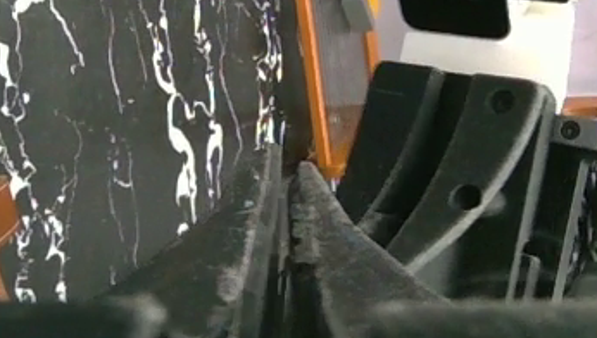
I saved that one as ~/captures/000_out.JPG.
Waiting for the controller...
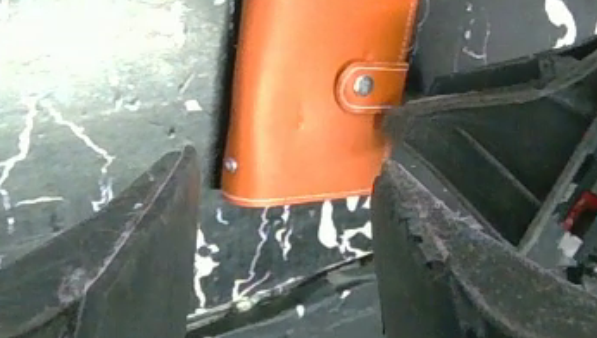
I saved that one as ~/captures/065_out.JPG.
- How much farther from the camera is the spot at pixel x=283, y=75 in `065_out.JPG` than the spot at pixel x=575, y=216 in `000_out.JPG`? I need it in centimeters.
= 5.4
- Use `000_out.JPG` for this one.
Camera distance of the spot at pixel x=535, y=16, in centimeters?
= 24.7
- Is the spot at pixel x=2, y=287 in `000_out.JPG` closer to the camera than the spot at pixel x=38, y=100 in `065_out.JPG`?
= no
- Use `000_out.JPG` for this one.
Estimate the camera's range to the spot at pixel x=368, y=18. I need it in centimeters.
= 68.6
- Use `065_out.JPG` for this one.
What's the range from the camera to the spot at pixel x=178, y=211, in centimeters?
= 12.4
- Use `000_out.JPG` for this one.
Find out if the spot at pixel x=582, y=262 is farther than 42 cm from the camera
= no
